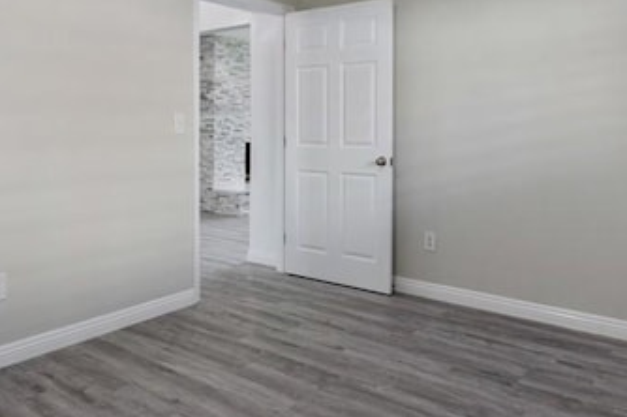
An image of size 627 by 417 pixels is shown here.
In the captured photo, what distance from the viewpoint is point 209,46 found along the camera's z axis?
25.9ft

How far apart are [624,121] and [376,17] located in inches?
69.0

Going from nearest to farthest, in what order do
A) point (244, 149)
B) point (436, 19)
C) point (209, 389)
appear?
point (209, 389)
point (436, 19)
point (244, 149)

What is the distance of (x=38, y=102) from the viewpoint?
2.86 metres

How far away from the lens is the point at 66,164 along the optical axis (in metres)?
3.03

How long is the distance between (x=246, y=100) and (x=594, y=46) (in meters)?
5.54

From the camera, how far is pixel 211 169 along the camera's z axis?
8.25 meters

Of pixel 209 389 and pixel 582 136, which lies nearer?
pixel 209 389

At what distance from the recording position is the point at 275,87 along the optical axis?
4.65 metres

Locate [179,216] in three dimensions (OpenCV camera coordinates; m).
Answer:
(-0.90, 0.04, 3.72)

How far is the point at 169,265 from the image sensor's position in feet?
12.1

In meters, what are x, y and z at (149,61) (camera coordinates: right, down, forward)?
(-1.03, -0.93, 3.39)

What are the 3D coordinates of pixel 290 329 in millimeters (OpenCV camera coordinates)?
(-143, 703, 3426)

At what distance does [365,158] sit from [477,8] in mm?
1300

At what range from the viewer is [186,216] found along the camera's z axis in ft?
12.4

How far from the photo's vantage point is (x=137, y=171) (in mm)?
3419

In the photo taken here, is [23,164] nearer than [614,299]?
Yes

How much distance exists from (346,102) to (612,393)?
248 cm

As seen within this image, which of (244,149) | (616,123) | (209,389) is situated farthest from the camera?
(244,149)

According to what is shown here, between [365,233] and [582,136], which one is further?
[365,233]

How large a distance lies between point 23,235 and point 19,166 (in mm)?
362

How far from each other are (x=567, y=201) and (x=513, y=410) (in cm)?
144

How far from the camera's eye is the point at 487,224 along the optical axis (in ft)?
12.3
